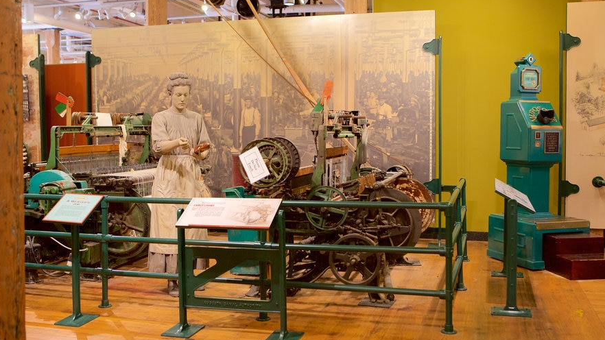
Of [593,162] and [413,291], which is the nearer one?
[413,291]

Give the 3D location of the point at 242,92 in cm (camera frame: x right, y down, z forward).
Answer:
(-74, -96, 808)

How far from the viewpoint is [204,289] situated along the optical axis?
5.53 m

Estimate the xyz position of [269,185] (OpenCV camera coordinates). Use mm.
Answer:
(-247, 117, 4970)

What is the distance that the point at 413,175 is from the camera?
7.52 m

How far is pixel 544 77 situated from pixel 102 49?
5.54 metres

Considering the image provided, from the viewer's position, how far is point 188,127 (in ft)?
18.2

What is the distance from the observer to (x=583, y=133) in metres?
7.06

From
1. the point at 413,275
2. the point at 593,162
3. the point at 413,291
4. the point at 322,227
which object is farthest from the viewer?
the point at 593,162

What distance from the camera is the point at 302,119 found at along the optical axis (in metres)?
7.85

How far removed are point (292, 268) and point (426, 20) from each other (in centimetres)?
370

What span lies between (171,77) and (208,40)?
8.99 ft

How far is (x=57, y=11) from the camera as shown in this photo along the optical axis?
13.8m

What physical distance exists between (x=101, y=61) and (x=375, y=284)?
5.38 meters

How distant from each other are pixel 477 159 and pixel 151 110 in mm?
4109

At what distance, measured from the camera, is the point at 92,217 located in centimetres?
585

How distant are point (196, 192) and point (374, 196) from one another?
5.00 feet

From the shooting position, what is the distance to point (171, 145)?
525 cm

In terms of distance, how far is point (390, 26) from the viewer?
24.6 feet

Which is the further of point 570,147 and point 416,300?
point 570,147

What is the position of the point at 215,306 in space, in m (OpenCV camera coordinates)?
(-0.56, 0.88, 4.20)

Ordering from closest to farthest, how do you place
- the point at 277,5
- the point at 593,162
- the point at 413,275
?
1. the point at 413,275
2. the point at 593,162
3. the point at 277,5
